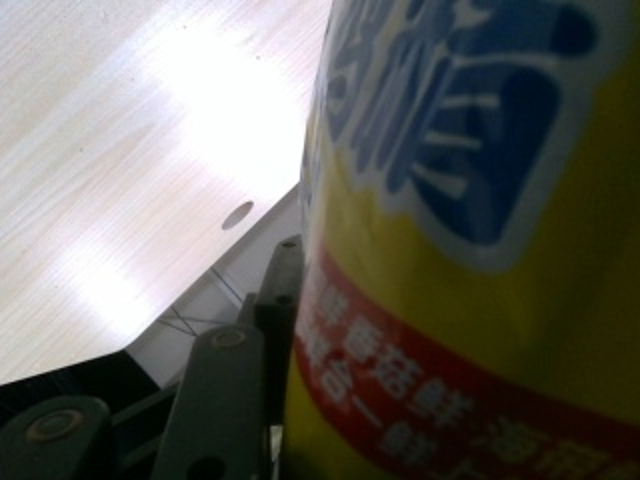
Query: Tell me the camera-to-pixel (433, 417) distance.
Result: 0.053m
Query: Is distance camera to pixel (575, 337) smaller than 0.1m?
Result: yes
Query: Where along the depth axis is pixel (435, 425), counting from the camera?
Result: 0.053m
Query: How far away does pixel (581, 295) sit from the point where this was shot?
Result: 0.045m
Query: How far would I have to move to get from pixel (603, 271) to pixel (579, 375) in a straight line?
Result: 0.012m
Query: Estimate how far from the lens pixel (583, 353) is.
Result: 0.046m
